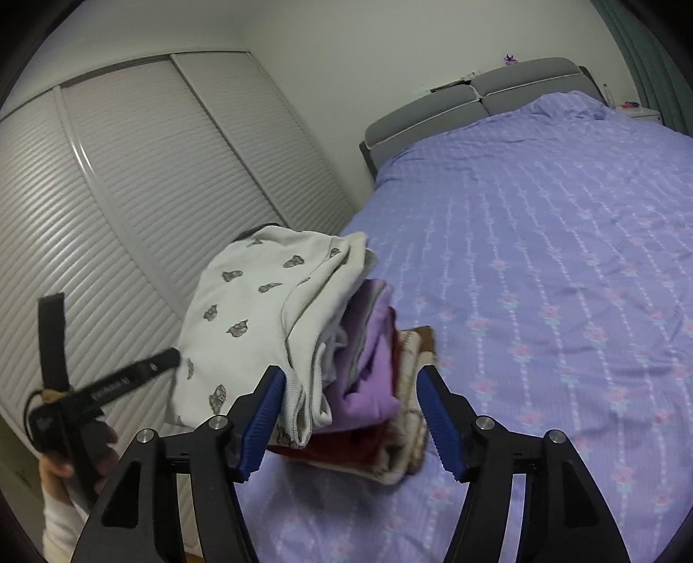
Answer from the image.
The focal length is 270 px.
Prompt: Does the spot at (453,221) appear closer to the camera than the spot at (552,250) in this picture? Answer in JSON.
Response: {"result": false}

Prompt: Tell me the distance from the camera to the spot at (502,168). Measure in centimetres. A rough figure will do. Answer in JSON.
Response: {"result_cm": 63}

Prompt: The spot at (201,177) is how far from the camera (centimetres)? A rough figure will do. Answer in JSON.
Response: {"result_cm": 126}

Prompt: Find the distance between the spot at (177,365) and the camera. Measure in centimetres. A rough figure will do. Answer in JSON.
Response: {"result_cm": 20}

